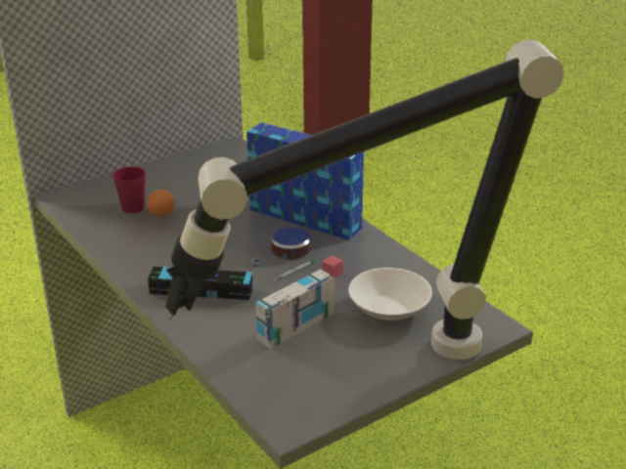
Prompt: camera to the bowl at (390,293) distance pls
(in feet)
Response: 6.4

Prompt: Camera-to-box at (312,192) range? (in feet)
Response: 7.0

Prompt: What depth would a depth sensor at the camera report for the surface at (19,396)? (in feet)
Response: 9.0

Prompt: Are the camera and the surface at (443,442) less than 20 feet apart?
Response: yes

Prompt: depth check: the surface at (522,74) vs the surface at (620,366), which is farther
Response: surface at (620,366)

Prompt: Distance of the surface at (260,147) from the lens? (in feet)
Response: 7.1

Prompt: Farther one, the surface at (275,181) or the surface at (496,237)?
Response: surface at (496,237)

